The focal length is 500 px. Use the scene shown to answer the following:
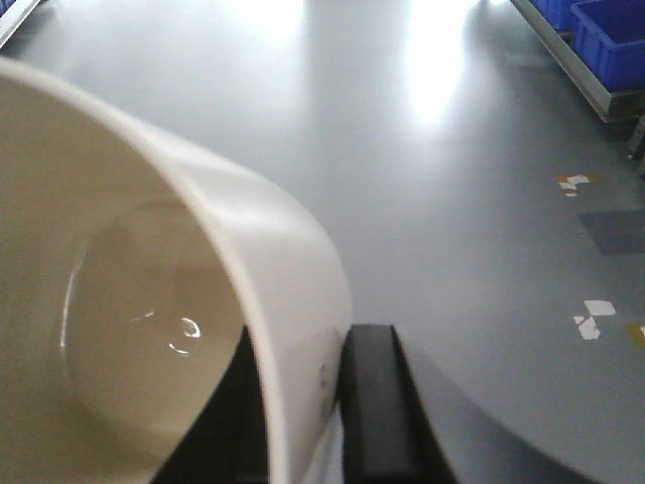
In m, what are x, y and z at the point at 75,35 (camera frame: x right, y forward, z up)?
(-1.289, 2.636, 0.989)

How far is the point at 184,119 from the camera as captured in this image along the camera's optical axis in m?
2.004

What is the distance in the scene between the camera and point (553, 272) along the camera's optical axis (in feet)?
4.448

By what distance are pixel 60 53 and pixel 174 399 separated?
2788 mm

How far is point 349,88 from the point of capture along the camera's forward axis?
212.2cm

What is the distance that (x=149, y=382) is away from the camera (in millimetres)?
167

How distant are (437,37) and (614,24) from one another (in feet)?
2.736

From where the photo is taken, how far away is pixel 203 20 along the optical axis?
8.874 feet

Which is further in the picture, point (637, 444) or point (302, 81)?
point (302, 81)

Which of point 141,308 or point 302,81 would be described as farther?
point 302,81

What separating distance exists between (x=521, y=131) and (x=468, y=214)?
1.674ft

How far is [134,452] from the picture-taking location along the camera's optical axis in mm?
157

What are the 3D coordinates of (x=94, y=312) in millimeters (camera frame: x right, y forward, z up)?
(-76, 169, -29)

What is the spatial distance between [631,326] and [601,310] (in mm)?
73

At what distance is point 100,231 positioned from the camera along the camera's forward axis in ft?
0.538

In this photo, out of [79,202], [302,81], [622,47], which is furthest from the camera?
[302,81]

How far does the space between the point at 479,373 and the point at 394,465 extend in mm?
1176

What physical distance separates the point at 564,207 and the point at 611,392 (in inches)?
24.17

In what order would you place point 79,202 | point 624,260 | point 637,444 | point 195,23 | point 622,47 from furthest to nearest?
1. point 195,23
2. point 622,47
3. point 624,260
4. point 637,444
5. point 79,202

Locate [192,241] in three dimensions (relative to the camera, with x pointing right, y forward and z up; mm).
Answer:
(-42, 163, -5)

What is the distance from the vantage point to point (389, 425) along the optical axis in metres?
0.085

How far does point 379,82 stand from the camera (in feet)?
7.037

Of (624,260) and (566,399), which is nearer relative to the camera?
(566,399)
